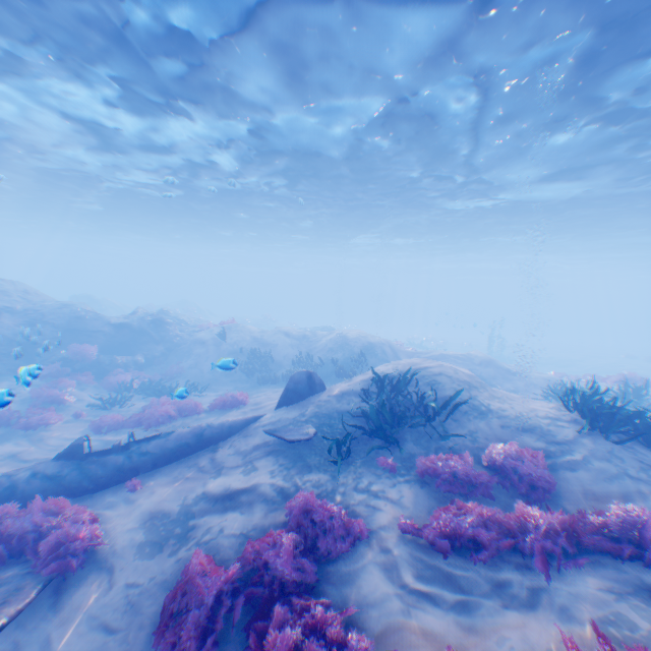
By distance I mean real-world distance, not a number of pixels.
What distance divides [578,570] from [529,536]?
0.69m

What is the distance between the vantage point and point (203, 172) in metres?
20.2

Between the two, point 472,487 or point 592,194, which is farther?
point 592,194

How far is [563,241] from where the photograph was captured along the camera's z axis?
1383 inches

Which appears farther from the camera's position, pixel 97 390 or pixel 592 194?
pixel 592 194

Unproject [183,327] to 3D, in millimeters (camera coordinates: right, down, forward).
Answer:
(-10606, 114, 24328)

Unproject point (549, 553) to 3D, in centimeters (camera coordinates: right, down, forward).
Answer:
(353, 359, 512)

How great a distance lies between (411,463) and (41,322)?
821 inches

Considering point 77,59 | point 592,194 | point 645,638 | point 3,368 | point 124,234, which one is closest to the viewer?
point 645,638

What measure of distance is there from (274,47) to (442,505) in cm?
1292

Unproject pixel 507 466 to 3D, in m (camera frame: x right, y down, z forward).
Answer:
(3.66, 2.84, 6.56)

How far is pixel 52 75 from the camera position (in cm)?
1166

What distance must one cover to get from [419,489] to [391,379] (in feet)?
11.8

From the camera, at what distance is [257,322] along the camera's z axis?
4438cm

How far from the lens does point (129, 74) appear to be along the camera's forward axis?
1141cm

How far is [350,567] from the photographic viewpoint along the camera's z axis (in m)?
5.00

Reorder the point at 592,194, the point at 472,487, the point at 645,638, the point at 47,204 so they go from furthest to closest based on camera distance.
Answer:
the point at 47,204
the point at 592,194
the point at 472,487
the point at 645,638

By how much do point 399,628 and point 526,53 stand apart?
45.8 ft

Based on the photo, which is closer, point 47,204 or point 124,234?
point 47,204

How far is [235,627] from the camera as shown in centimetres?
464

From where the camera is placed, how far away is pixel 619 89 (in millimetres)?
10883

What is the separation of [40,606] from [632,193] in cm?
3089

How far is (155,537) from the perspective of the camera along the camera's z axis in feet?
20.9
